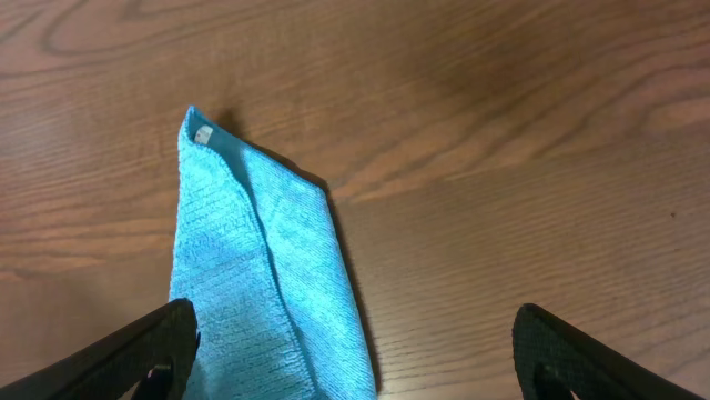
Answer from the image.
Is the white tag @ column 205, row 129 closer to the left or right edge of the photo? left
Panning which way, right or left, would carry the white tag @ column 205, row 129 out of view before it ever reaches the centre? right
